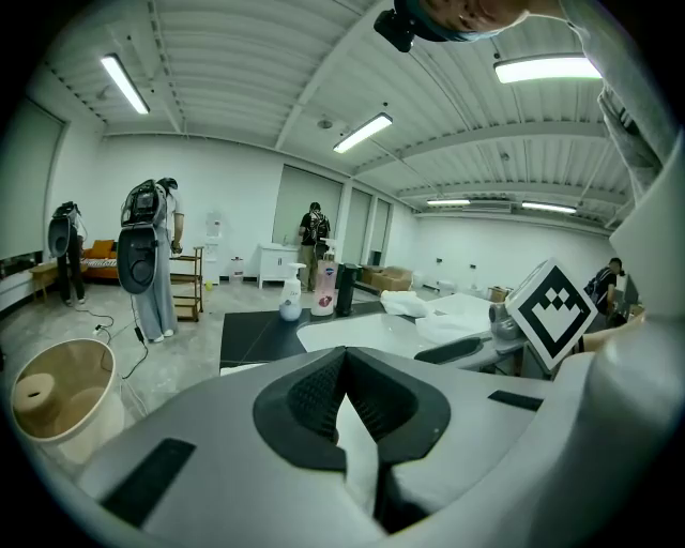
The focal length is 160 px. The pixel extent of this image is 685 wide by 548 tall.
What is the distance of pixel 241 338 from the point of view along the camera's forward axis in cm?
31.8

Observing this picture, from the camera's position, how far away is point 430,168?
2885 millimetres

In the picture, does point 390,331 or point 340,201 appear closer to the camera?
point 390,331

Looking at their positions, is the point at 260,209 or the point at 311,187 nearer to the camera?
the point at 260,209

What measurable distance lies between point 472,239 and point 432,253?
4.643 ft

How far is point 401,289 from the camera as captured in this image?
3564 millimetres

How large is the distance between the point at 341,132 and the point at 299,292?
9.761ft

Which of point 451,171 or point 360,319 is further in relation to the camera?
point 451,171

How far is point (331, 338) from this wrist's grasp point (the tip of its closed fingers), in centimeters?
34.9

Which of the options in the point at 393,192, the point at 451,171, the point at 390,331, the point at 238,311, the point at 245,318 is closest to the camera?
the point at 245,318

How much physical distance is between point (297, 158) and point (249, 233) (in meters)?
1.92

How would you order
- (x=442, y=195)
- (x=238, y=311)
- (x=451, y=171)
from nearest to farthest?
(x=238, y=311), (x=451, y=171), (x=442, y=195)

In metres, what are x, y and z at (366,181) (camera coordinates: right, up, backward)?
(0.585, 2.325, -3.957)

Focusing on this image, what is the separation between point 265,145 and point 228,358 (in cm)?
362.2

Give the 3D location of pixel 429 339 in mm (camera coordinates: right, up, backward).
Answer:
(281, -233, -476)

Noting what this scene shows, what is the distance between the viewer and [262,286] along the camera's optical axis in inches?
114.27

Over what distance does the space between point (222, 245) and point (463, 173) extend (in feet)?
16.55

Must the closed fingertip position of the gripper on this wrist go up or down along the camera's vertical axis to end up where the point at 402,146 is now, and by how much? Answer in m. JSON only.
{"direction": "up", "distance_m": 2.223}

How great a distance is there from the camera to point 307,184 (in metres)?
3.46

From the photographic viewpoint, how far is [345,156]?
3.12 m

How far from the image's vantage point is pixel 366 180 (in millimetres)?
3952

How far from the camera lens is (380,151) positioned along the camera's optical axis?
2.70 m

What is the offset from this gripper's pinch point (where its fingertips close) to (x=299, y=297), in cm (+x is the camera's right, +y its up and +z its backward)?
(-13.4, -2.4, -33.1)

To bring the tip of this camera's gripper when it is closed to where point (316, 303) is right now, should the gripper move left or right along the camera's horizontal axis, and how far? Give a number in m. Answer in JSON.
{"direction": "left", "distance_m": 0.097}

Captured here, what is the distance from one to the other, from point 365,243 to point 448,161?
9.727 ft

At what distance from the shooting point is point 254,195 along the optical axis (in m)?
2.79

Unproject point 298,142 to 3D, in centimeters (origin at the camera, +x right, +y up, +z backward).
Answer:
(-91.2, 250.1, -266.5)
